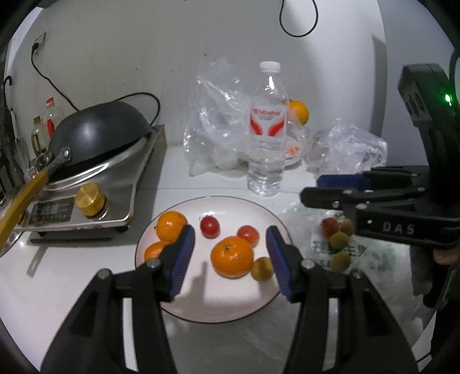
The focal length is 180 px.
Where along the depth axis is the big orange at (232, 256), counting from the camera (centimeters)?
~15.4 cm
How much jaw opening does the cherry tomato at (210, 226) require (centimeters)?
~2.4 cm
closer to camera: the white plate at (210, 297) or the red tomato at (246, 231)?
the white plate
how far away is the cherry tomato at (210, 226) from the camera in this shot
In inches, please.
~8.2 in
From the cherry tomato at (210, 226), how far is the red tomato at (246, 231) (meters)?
~0.045 m
